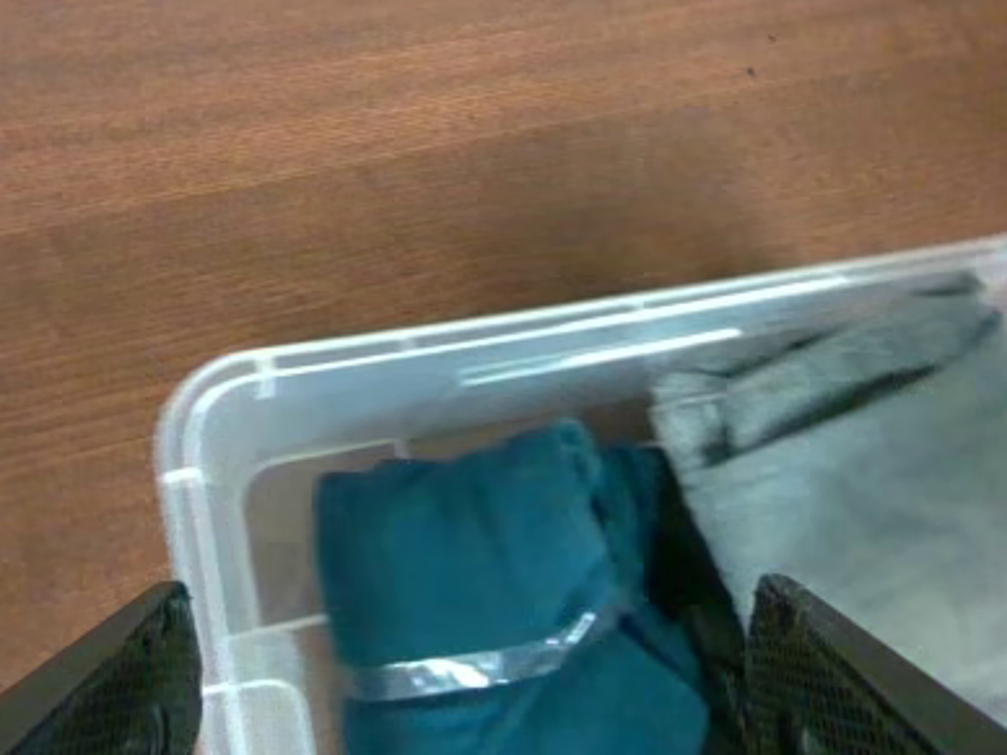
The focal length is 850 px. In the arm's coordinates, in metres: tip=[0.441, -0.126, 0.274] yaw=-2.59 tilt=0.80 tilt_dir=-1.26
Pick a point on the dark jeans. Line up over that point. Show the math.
Dark jeans: at (478, 585)
Going straight down, the gripper lands at: (327, 607)
Offset right in the picture: about 0.050 m
Offset up in the picture: about 0.008 m
Picture right, in the arm's axes = (cos(yaw), sin(yaw)) = (cos(-2.59), sin(-2.59)) = (-0.852, -0.524)
Picture up, in the arm's axes = (-sin(yaw), cos(yaw)) = (0.524, -0.852)
Move = offset right * picture right + offset up * picture up = 0.050 * (-0.852, -0.524) + 0.008 * (0.524, -0.852) = (-0.038, -0.033) m
Target = tip + move = (0.441, -0.126) + (-0.038, -0.033) = (0.403, -0.159) m
Length of the move = sqrt((-0.038)^2 + (-0.033)^2) = 0.050 m
Lined up before the move (within 0.02 m)? 0.050 >= 0.02, so no
